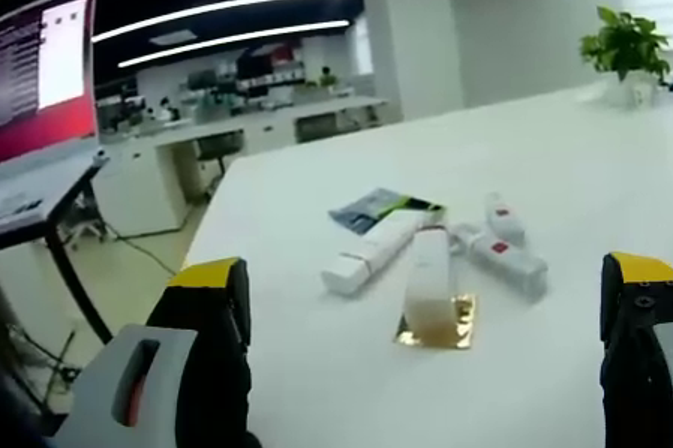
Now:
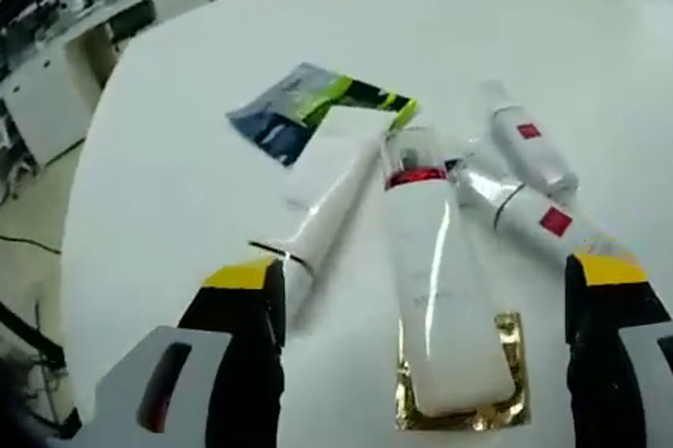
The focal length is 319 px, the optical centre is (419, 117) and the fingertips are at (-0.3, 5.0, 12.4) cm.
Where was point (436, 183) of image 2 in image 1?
[439, 230]
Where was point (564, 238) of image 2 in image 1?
[503, 254]
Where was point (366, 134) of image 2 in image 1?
[412, 220]
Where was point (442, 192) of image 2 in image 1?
[440, 234]
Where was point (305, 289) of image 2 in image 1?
[364, 277]
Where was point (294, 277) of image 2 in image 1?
[359, 269]
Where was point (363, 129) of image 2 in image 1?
[410, 218]
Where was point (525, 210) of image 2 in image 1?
[484, 243]
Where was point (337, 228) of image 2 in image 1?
[387, 259]
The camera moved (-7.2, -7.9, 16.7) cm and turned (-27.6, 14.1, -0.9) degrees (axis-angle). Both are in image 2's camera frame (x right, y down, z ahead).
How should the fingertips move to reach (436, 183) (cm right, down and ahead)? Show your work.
Match in image 1: (439, 230)
Lens distortion: too large to triangulate
Estimated depth ≈ 17.0 cm
Right of the camera = (x - centre x) * depth / focal length = (436 - 419) * 17.0 / 319 = 0.9 cm
Down from the camera = (y - centre y) * depth / focal length = (183 - 117) * 17.0 / 319 = 3.5 cm
Offset = (right, down, depth) - fingertips = (0.9, 3.5, 17.0) - (-0.3, 5.0, 12.4) = (1.2, -1.5, 4.6) cm
If I closed now, would that point be between the fingertips? no
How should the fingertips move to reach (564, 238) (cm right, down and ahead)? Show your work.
Match in image 1: (503, 254)
Lens distortion: large, but it mostly cancels out here
With the camera's turn undone = (503, 254) rotated by (27.6, -14.1, 0.9) degrees = (417, 91)
Parallax in x = 417 - 564 = -147 px
Pixels from centre = 417 - 419 = -2 px
Depth = (focal length * move right - pixels from centre * move ahead) / parallax = (319 * (-7.2) - (-2) * 16.7) / (-147) = (-2296.8 - (-33.4)) / (-147) = -2263.4 / (-147) = 15.4 cm
Right of the camera ≈ 8.0 cm
Down from the camera ≈ 6.7 cm
Offset = (right, down, depth) - fingertips = (8.0, 6.7, 15.4) - (-0.3, 5.0, 12.4) = (8.3, 1.7, 3.0) cm
If I closed now, would that point be between the fingertips? no
